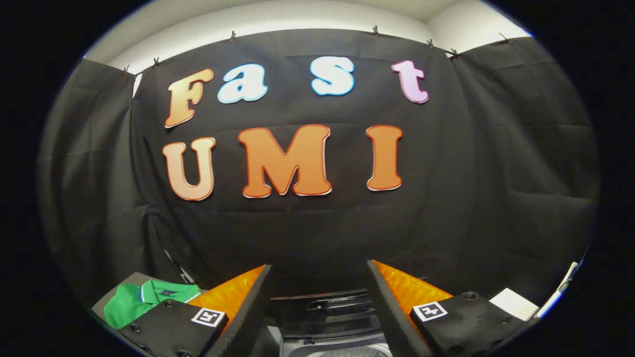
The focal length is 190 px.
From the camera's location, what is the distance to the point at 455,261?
2.719ft

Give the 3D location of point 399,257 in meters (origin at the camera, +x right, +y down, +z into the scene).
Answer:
(0.431, 0.469, 0.862)

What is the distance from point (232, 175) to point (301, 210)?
33.7 cm

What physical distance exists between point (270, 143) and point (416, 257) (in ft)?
3.272

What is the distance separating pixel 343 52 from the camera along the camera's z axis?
78.0cm

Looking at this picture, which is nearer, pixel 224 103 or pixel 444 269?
pixel 224 103

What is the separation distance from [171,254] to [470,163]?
5.843 feet

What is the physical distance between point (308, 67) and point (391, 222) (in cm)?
93.0

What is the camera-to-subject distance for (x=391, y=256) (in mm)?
856

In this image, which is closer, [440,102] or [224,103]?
[224,103]

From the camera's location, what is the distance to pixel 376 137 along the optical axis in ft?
2.663

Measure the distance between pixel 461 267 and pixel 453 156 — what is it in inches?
31.35

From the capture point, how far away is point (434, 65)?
32.57 inches

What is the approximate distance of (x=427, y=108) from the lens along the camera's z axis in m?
0.839

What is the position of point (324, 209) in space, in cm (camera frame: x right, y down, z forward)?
(3.2, 14.9, 80.7)

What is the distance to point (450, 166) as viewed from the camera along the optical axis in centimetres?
83.5

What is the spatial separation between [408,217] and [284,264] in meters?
0.649

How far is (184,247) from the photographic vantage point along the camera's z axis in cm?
79.3

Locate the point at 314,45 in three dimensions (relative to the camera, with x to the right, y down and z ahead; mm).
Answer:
(-18, -798, 760)

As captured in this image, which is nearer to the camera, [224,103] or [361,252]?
[224,103]

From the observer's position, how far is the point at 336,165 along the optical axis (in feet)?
2.622
